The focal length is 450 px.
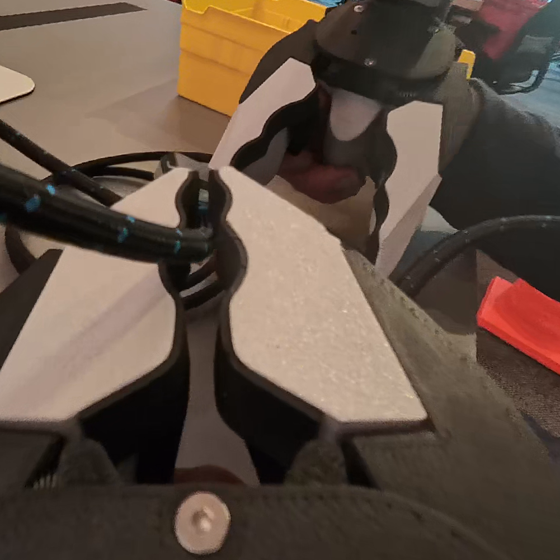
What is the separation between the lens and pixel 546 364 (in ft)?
4.804

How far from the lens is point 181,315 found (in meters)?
0.080

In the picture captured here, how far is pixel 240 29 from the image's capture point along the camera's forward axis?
1.283 feet

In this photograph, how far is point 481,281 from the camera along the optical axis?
1.714m

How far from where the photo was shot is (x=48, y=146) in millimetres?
323

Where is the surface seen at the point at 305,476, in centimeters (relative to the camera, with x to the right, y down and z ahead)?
(0.2, 2.3, 6.2)

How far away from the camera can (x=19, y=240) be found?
22.9 centimetres

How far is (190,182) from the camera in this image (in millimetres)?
114

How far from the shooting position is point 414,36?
0.767 ft

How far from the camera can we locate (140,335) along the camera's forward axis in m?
0.075
